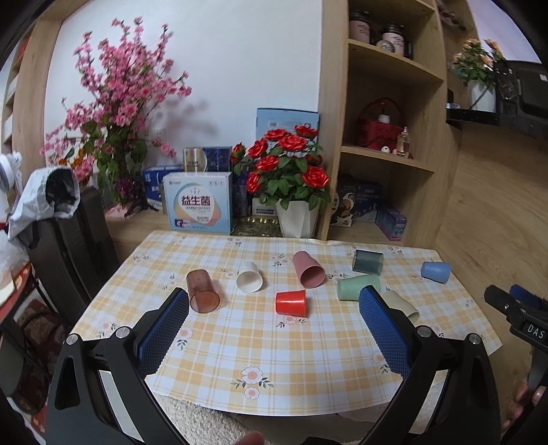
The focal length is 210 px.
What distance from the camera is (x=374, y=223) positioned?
1.026 meters

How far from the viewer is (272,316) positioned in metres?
0.459

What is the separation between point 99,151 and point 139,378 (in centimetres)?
110.8

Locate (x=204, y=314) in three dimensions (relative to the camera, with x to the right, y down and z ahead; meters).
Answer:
(-0.160, 0.203, 0.444)

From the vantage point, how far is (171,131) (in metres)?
0.930

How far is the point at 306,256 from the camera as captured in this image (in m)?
0.587

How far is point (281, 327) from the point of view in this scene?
43.2cm

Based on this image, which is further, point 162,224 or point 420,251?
point 162,224

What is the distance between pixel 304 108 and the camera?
0.873 metres

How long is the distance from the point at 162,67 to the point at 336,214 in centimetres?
118.2

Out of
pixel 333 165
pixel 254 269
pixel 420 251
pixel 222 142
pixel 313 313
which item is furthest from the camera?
pixel 222 142

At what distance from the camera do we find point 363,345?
1.249 feet

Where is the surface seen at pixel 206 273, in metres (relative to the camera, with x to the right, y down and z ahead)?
(-0.164, 0.113, 0.496)

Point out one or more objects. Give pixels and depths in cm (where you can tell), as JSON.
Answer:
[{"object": "red cup", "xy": [291, 302], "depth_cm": 43.9}, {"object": "dark chair", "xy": [69, 247]}]

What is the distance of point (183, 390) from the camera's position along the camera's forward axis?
0.270 meters

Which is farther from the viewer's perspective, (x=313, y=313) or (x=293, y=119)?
(x=293, y=119)

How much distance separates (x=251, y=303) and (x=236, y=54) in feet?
3.463

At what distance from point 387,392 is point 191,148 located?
102.4cm
